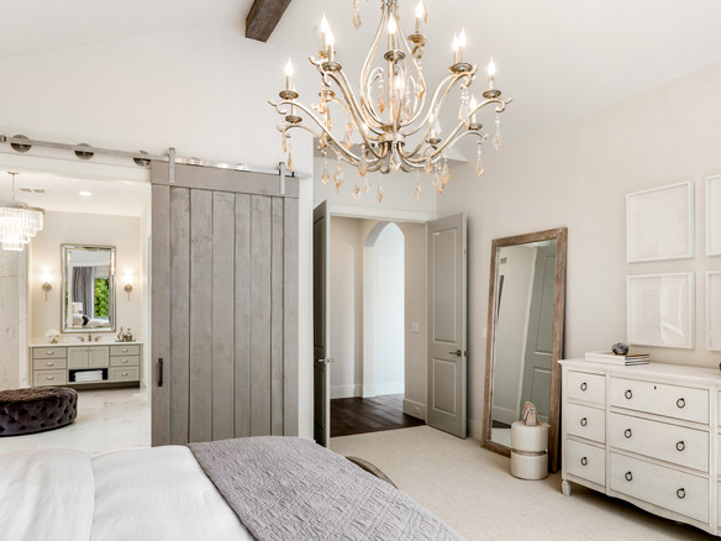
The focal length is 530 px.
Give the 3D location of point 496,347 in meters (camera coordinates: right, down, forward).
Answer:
(1.25, 0.70, 4.78)

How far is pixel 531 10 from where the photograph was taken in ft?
10.8

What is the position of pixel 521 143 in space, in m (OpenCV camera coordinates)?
(1.43, -1.12, 4.62)

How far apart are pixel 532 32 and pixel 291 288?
8.15 ft

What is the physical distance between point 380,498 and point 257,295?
2.53m

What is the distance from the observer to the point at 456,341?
5.29 metres

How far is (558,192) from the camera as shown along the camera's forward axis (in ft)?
13.9

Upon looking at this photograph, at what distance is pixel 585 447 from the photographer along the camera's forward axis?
11.2 ft

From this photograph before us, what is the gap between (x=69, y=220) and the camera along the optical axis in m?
8.13

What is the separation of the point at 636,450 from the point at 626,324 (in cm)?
92

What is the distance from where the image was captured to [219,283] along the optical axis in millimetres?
3940

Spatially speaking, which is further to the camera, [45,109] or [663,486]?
[45,109]

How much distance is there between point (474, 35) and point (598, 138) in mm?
1193

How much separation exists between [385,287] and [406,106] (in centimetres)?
540

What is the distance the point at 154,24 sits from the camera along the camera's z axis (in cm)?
371

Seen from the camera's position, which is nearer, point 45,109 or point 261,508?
point 261,508

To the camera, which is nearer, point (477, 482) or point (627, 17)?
point (627, 17)

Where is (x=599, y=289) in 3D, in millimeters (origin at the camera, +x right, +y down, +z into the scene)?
(1780, 142, 3845)

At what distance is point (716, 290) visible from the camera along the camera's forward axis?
300cm

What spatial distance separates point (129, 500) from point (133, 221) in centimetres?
735

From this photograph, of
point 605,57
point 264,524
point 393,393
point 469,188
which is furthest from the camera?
point 393,393

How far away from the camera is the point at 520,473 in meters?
3.90

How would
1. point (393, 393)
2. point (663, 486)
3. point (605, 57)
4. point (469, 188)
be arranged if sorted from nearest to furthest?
point (663, 486)
point (605, 57)
point (469, 188)
point (393, 393)
